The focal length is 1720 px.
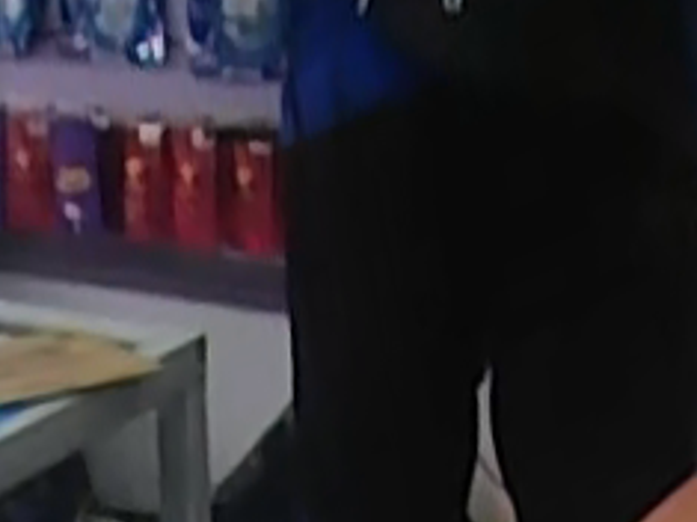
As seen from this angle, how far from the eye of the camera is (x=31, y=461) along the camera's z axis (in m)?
1.200

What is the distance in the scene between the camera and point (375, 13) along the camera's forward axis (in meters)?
1.437

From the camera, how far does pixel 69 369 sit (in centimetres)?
130.7

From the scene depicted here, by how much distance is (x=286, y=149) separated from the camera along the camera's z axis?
1456mm
